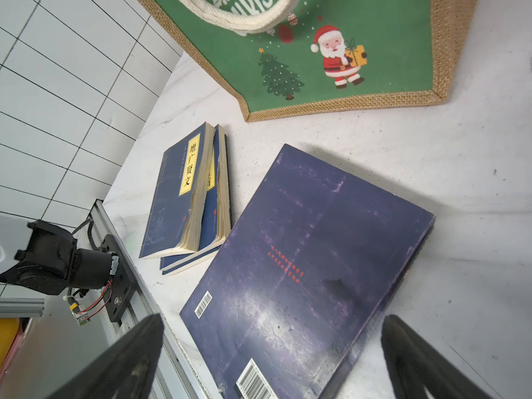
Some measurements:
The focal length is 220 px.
The canvas bag at (403, 39) and the yellow label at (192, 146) differ in distance from the gripper's fingertips, and the farther object is the yellow label.
toward the dark book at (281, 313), the camera-relative depth direction for the yellow label: closer
Relative to the dark book, the yellow label is on the left in the image.
Toward the yellow label, the dark book must move in the image in this vertical direction: up.
